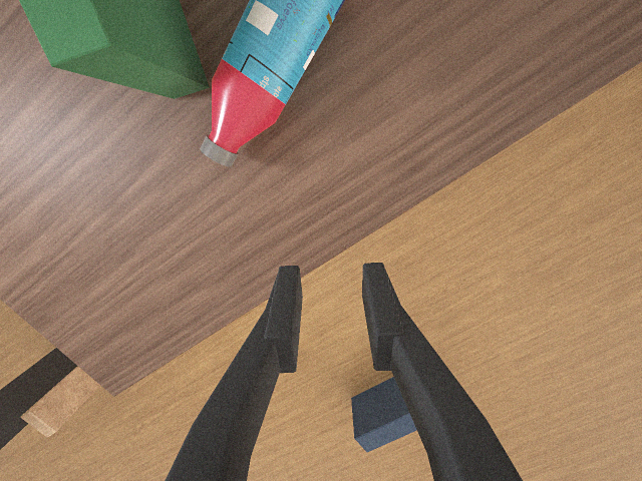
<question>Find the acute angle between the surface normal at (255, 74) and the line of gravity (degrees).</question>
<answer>11 degrees</answer>
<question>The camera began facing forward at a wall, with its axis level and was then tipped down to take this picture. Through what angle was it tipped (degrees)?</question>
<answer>71 degrees</answer>
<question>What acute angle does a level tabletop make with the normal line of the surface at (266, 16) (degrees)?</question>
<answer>79 degrees</answer>
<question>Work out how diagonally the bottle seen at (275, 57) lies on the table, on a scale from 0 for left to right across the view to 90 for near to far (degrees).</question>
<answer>56 degrees</answer>
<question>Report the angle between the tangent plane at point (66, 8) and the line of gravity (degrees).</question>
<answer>90 degrees</answer>
